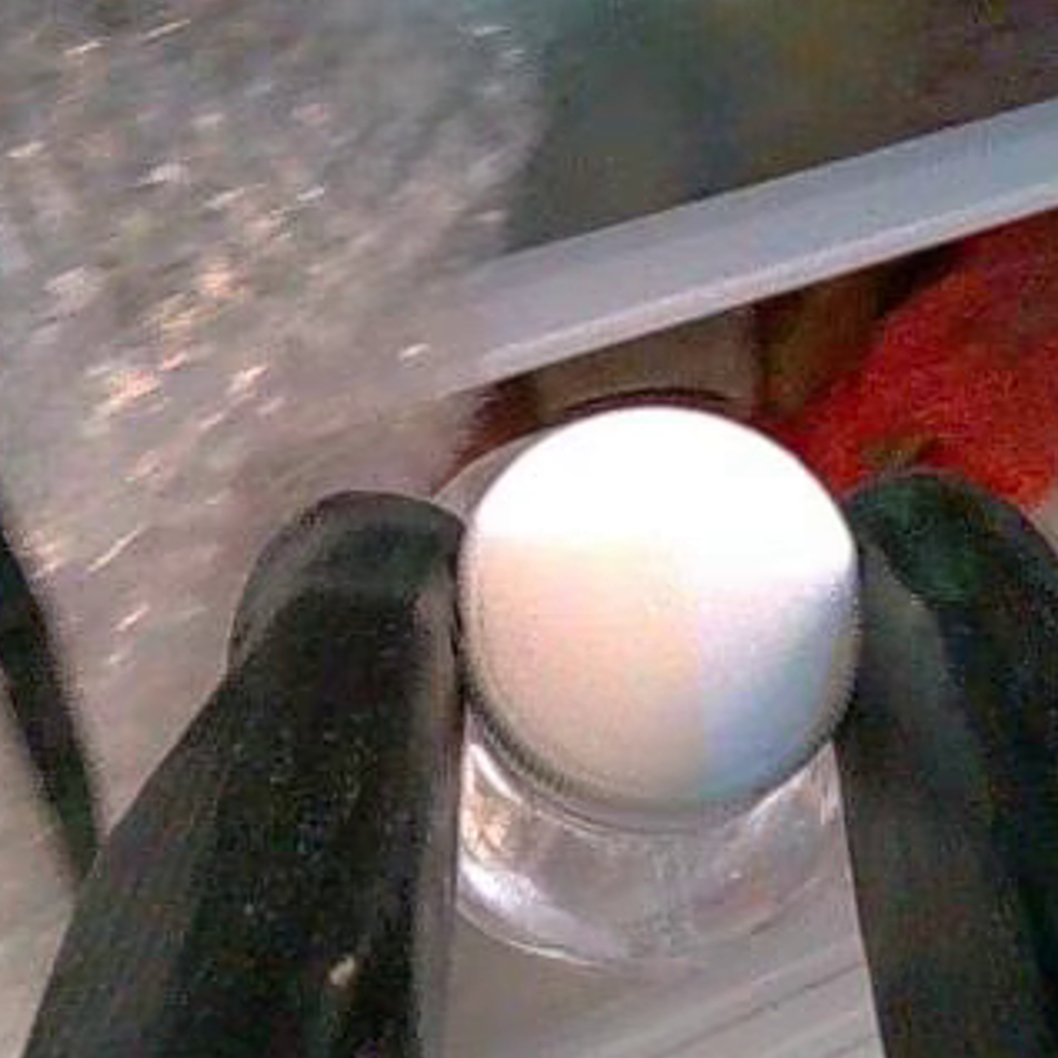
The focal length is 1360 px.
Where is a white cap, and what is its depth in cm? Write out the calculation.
Location: (659, 569)
Endpoints: (659, 408), (659, 809)
Span in the image = 809 - 408 = 401 px
Physical span ≈ 2.7 cm
Distance from the camera = focal length · physical span / span in the image = 1360 · 2.7 / 401 = 9.2 cm
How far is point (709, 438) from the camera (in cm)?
9.5
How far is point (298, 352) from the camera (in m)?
0.195
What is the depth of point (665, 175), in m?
0.364
